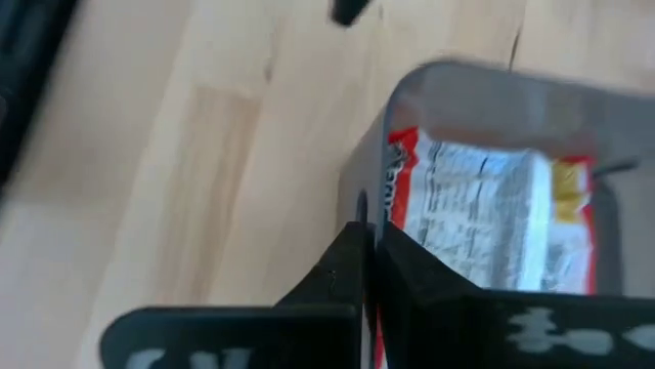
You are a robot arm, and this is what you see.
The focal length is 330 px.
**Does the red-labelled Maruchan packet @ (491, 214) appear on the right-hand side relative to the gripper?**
yes

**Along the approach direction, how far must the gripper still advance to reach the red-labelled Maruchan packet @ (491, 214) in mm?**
roughly 37 mm

